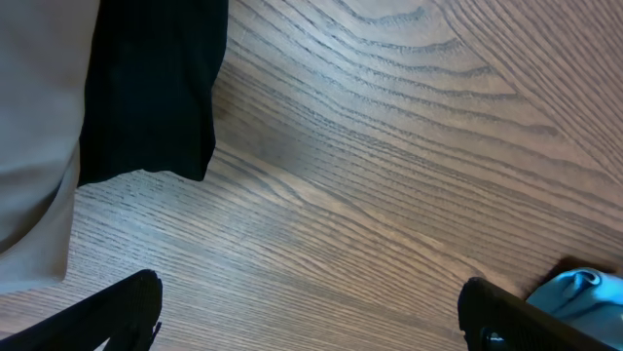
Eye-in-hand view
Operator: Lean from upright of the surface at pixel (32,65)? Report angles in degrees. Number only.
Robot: 27
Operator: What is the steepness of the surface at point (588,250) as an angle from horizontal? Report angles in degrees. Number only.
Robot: 0
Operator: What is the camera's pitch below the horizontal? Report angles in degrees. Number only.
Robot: 63
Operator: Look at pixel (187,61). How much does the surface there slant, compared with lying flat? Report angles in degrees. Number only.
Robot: 44
